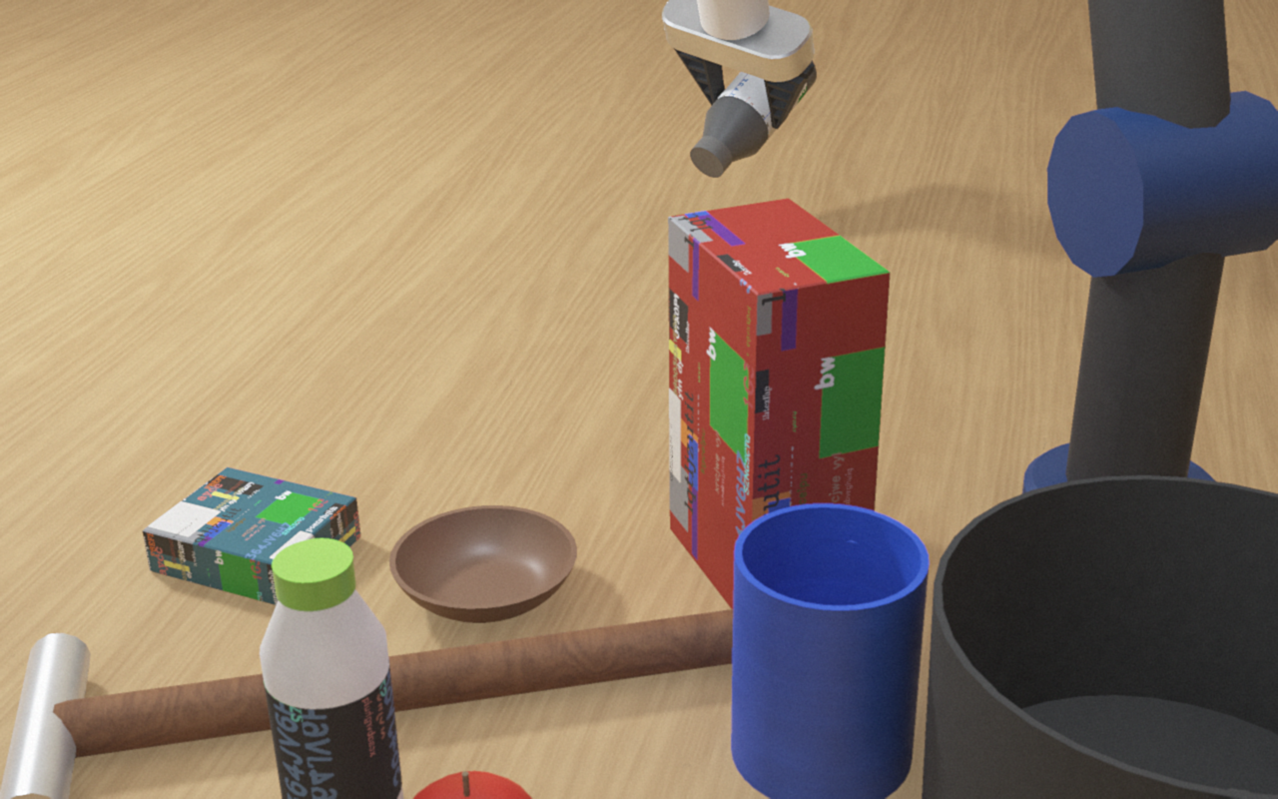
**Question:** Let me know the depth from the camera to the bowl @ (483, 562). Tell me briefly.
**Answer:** Estimated at 81.0 centimeters.

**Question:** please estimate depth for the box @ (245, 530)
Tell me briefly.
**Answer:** Looks like 79.9 centimeters.

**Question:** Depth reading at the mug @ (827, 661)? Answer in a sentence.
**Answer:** That's 61.4 centimeters.

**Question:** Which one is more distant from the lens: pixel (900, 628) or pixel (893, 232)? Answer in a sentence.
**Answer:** Pixel (893, 232) is more distant.

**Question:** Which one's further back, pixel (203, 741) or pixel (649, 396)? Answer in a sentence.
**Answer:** Pixel (649, 396) is further.

